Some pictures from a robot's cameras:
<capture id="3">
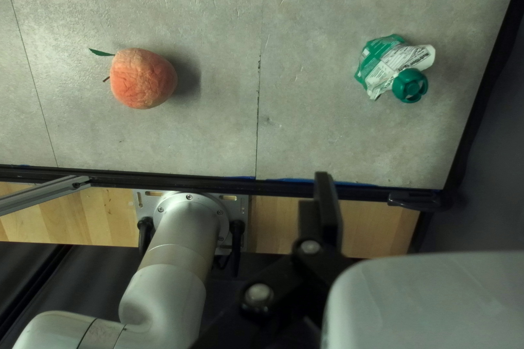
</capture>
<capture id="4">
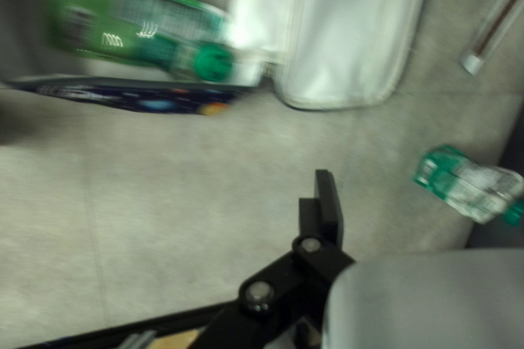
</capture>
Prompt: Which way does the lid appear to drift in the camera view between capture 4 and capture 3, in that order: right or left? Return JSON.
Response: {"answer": "right"}

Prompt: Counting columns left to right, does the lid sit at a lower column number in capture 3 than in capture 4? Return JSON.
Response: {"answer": "no"}

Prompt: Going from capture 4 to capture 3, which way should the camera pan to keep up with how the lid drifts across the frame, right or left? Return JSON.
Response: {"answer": "right"}

